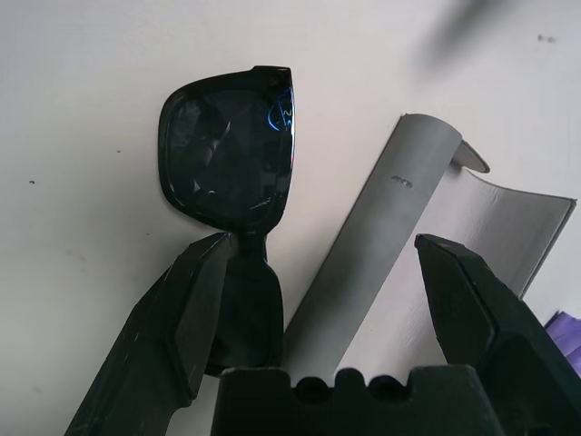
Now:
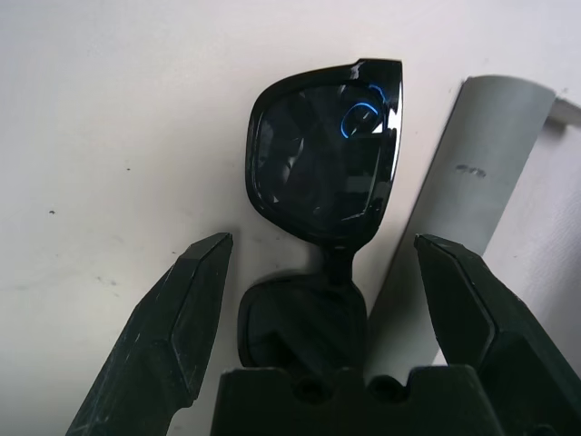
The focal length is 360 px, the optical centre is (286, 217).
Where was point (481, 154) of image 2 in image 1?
[410, 171]
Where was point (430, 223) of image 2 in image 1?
[368, 220]
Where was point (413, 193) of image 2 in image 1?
[355, 195]
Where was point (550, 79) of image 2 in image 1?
[456, 126]
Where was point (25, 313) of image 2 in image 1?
out of view
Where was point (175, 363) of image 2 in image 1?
on the gripper
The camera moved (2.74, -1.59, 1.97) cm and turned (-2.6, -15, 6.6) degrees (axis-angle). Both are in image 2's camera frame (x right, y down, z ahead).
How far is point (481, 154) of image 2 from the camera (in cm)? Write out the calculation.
Same point in image 1: (410, 171)
Lens distortion: small
Without the rotation = (410, 171) rotated by (2.6, 15, -6.6) degrees = (522, 125)
Parallax in x = 522 − 481 = 41 px
Pixels from centre = 522 − 286 = 236 px
Depth = (focal length × move right − pixels from centre × move ahead) ÷ parallax = (360 × 2.74 − 236 × 1.97) ÷ 41 = (986.4 − 464.92) ÷ 41 = 521.48 ÷ 41 = 12.7 cm
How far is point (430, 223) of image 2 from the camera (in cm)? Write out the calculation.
Same point in image 1: (368, 220)
Lens distortion: small
Without the rotation = (368, 220) rotated by (2.6, 15, -6.6) degrees = (475, 187)
Parallax in x = 475 − 430 = 45 px
Pixels from centre = 475 − 286 = 189 px
Depth = (focal length × move right − pixels from centre × move ahead) ÷ parallax = (360 × 2.74 − 189 × 1.97) ÷ 45 = (986.4 − 372.33) ÷ 45 = 614.07 ÷ 45 = 13.6 cm
